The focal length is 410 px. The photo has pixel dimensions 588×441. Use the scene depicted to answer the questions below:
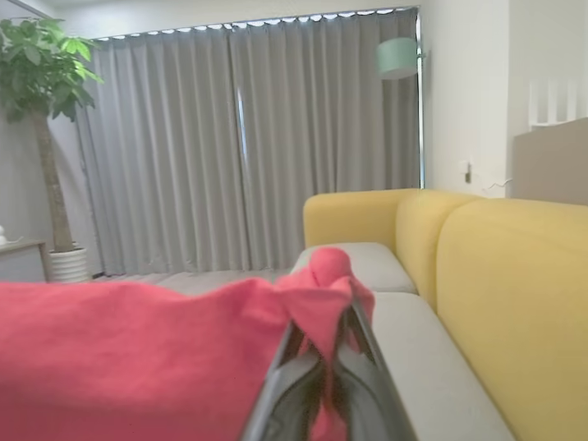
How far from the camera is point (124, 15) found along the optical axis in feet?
12.163

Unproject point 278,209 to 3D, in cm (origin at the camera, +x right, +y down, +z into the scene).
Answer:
(-13.1, -9.6, 365.9)

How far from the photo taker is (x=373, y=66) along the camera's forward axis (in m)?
3.437

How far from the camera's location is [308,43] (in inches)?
137.87

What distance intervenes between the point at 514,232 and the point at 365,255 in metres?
1.337

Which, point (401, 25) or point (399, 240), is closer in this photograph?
point (399, 240)

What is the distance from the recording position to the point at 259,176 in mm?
3662

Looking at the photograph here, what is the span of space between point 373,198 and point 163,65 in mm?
2249

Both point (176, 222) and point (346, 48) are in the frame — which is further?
point (176, 222)

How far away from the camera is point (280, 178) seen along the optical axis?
3632mm

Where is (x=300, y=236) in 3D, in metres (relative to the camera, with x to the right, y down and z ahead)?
(0.057, 0.143, 3.637)

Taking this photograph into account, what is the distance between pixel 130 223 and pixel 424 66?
9.476ft

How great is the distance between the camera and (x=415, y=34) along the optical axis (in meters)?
3.367

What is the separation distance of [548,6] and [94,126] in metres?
3.617

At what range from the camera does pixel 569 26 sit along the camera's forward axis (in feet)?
4.759

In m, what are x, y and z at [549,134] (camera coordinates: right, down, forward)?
(0.787, -0.267, 1.221)

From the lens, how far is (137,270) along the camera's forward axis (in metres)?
3.845

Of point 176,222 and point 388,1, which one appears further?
point 176,222

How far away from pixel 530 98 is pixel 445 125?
1089 mm

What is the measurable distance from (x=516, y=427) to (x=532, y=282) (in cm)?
25.7

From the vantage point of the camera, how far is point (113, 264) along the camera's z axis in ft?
12.986

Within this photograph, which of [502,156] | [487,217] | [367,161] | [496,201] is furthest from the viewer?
[367,161]

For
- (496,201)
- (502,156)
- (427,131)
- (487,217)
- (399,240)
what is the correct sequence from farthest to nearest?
(427,131) → (399,240) → (502,156) → (496,201) → (487,217)
